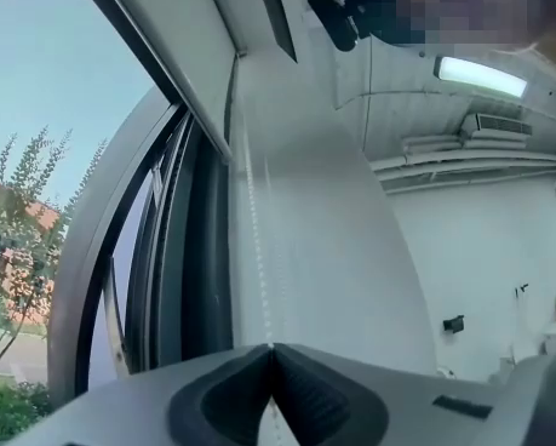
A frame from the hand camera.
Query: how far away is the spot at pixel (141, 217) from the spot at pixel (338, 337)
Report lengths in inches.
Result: I get 14.1 in.
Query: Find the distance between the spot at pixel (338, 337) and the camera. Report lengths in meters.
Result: I'd say 0.165 m.
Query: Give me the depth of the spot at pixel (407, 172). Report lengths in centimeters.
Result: Its depth is about 175.5 cm.
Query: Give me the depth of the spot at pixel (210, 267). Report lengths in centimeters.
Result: I'd say 20.3 cm.
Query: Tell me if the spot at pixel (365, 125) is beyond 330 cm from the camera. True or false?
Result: false
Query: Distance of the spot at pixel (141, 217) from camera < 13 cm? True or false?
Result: false
